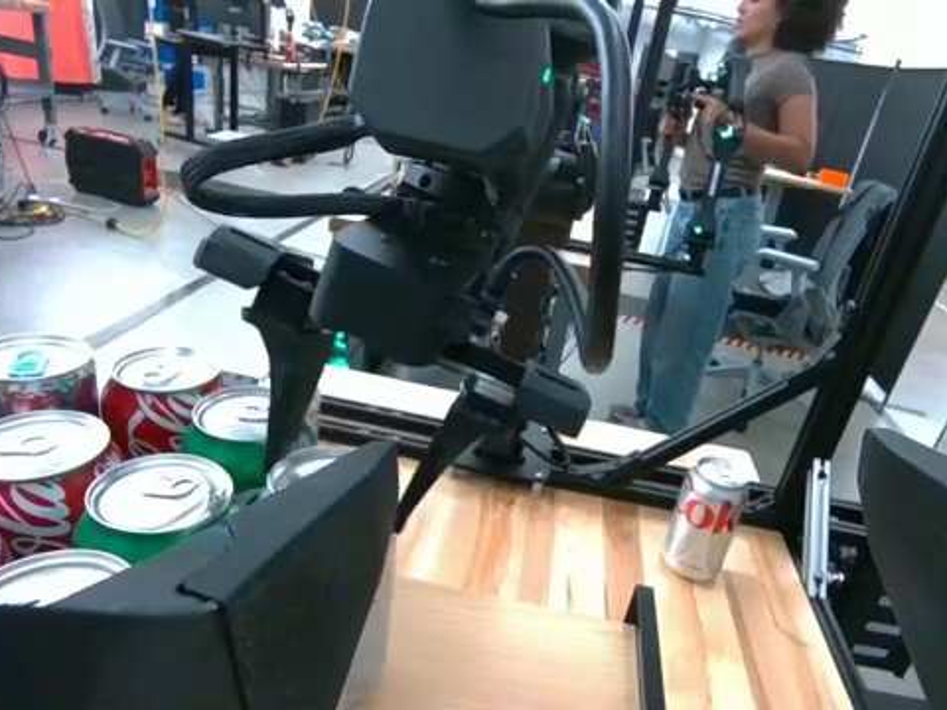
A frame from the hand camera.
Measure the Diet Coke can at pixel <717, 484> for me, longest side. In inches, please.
Estimated 5.2 in.
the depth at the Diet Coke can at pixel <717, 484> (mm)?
Around 636 mm.
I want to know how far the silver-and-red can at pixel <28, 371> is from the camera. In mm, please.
It's 311 mm away.
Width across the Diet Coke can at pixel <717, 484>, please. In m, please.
The Diet Coke can at pixel <717, 484>: about 0.058 m.
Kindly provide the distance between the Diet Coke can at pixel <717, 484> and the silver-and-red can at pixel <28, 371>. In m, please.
Just about 0.549 m.
